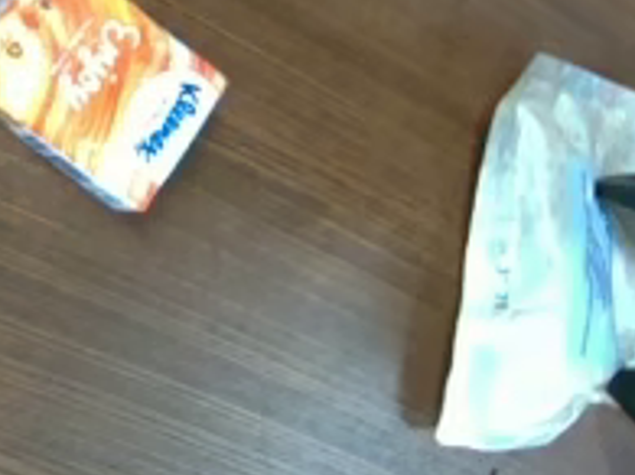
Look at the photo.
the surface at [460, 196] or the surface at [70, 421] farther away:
The surface at [460, 196]
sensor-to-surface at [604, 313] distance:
18 inches
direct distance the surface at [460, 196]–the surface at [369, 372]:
3 inches
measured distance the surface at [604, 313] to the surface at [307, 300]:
5 inches
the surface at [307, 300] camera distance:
16 inches
